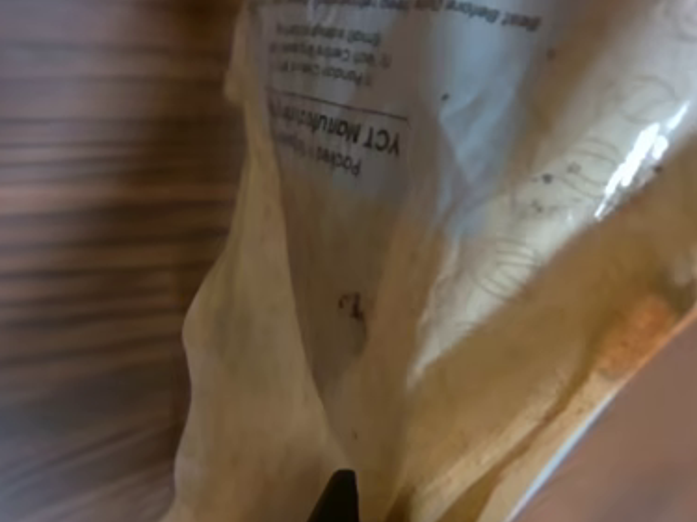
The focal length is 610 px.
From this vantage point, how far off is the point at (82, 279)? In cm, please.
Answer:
16 centimeters
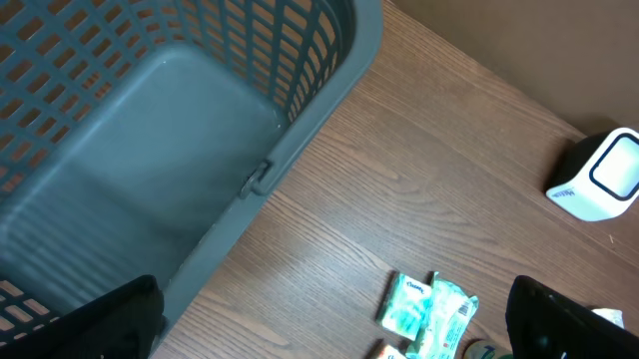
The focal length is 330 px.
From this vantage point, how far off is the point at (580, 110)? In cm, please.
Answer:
52 centimeters
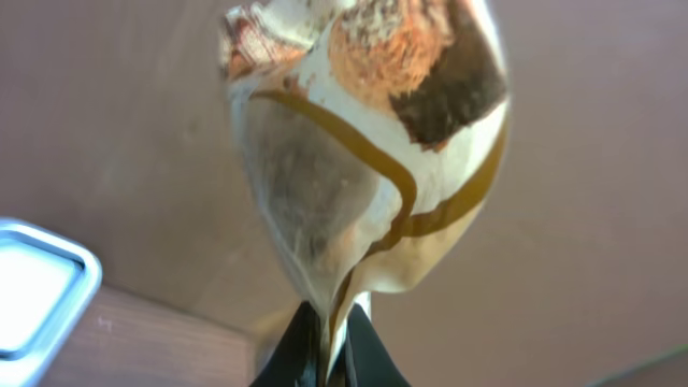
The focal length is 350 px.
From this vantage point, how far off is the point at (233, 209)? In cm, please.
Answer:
34 centimeters
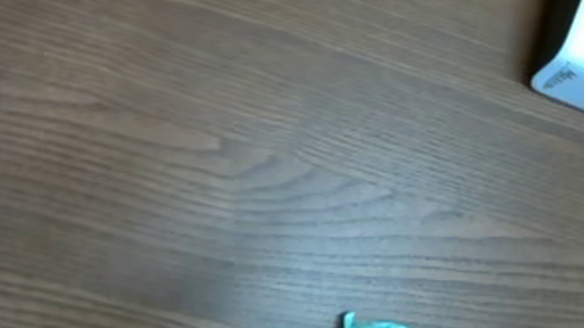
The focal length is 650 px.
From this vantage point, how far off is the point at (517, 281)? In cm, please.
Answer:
48 centimeters
